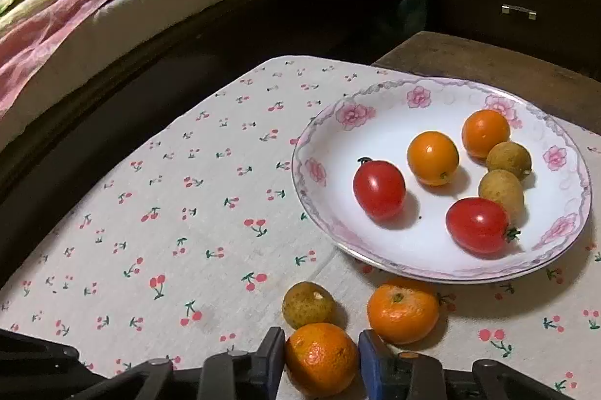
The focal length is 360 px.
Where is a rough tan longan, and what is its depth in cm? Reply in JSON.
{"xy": [308, 304], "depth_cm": 17.2}
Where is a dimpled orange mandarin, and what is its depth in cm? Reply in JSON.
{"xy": [321, 358], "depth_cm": 13.0}
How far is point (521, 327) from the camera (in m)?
0.16
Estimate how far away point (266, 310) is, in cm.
19.7
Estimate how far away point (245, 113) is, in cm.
32.3
